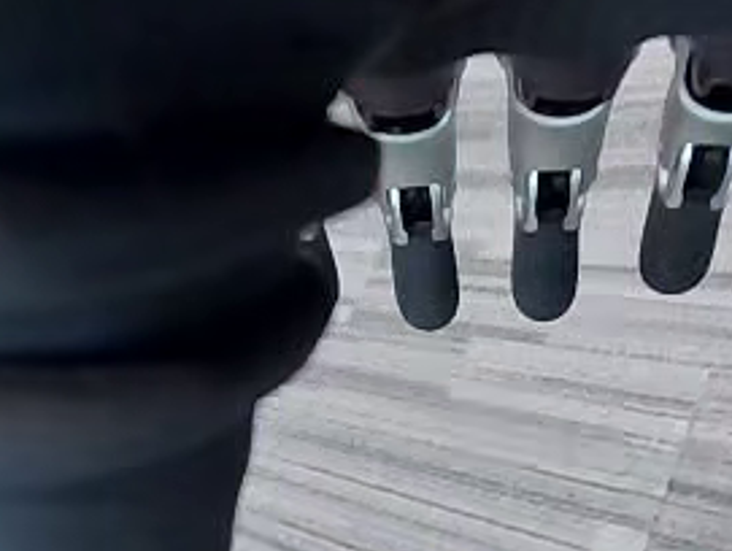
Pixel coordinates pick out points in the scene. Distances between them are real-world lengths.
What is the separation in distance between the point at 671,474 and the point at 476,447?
0.177 metres

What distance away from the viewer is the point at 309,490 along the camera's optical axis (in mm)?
818

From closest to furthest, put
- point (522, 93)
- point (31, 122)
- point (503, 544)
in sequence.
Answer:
1. point (31, 122)
2. point (522, 93)
3. point (503, 544)

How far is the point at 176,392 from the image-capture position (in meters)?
0.057

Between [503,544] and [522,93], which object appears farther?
[503,544]

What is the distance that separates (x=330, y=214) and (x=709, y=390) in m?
0.636

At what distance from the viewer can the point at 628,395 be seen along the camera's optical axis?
2.221 feet

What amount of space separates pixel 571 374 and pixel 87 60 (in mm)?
705

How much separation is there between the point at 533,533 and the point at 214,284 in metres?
0.643

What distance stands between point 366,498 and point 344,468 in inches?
1.88

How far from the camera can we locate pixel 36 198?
0.166ft

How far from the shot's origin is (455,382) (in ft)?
2.602

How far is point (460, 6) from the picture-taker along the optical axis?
0.248 feet

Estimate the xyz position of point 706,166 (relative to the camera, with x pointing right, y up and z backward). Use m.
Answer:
(0.061, 0.019, -0.158)

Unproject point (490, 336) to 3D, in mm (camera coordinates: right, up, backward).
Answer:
(117, -57, -801)

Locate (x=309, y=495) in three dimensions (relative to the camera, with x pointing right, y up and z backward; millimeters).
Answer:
(-57, -213, -813)

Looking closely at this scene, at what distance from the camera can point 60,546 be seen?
5.9cm

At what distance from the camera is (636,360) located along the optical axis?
2.269 ft

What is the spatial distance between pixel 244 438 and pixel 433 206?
121mm

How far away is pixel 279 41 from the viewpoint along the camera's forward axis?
0.188ft

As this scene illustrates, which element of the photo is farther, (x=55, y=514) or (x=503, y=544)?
(x=503, y=544)

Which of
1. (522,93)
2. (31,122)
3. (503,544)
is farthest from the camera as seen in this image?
(503,544)
